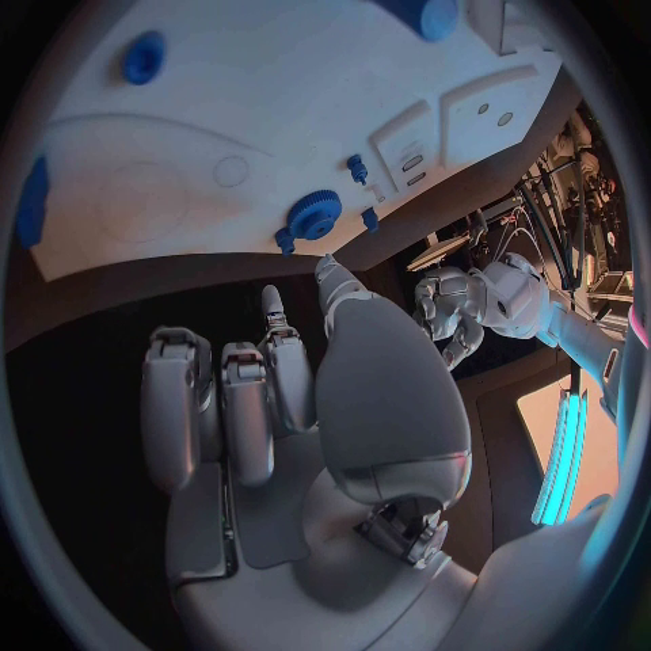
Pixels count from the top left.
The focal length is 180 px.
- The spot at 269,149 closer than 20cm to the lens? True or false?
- true
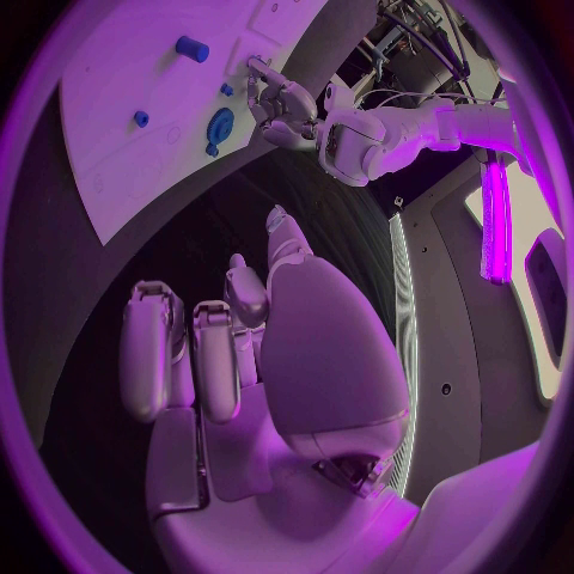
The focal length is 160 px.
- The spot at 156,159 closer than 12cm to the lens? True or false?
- false
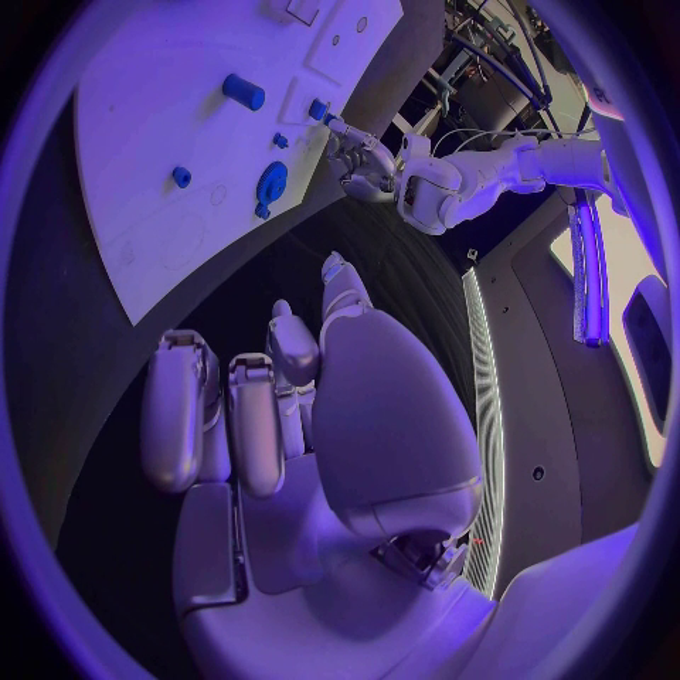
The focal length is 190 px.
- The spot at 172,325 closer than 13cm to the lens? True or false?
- false
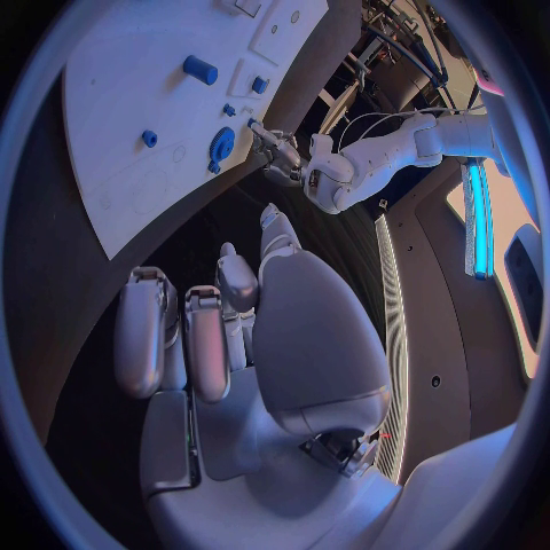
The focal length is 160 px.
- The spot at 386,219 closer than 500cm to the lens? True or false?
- true
